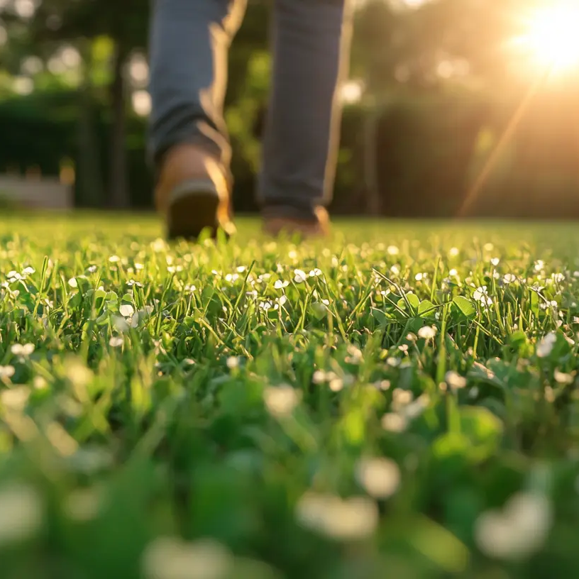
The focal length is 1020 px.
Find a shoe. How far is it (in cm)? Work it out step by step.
Location: (193, 194)
Edges: (182, 145), (201, 234)
Size in the image = √((201 - 182)² + (234 - 145)²) = 91 px
Real size ≈ 14.0 cm
Depth = focal length · real size / size in the image = 1020 · 14.0 / 91 = 156.9 cm
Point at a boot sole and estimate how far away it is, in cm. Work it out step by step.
Location: (195, 212)
Edges: (168, 211), (231, 223)
Size in the image = √((231 - 168)² + (223 - 211)²) = 64 px
Real size ≈ 10.0 cm
Depth = focal length · real size / size in the image = 1020 · 10.0 / 64 = 159.4 cm
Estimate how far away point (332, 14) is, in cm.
177.1
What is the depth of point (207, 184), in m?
1.531
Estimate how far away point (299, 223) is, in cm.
189.5
